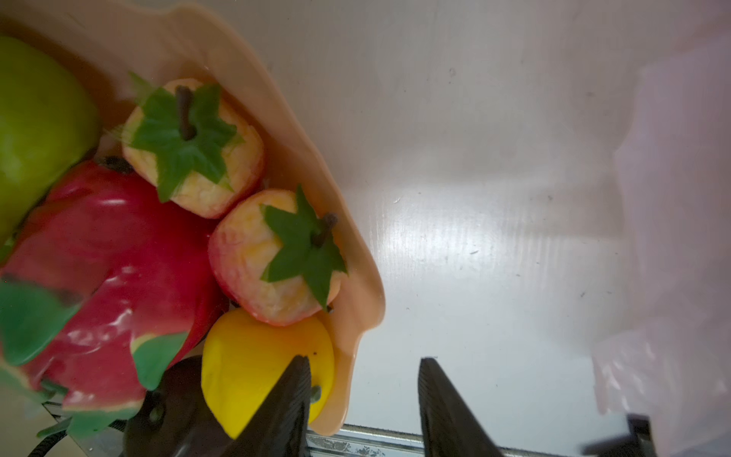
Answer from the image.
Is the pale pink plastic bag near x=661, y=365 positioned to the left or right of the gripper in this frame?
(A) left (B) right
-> B
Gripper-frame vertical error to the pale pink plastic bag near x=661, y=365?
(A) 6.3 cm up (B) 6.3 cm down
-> B
